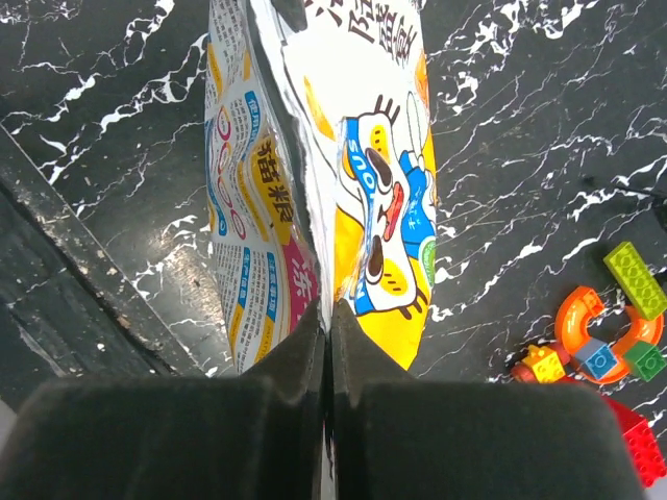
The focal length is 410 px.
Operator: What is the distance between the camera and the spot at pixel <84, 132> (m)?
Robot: 0.352 m.
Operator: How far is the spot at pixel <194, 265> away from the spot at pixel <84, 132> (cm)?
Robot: Roughly 14.8 cm.
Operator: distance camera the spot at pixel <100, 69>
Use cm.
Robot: About 34.8 cm.
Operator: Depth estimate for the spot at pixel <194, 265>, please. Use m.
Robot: The spot at pixel <194, 265> sits about 0.386 m away.
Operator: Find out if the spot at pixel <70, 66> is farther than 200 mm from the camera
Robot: Yes
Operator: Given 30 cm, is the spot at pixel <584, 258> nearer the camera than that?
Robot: No
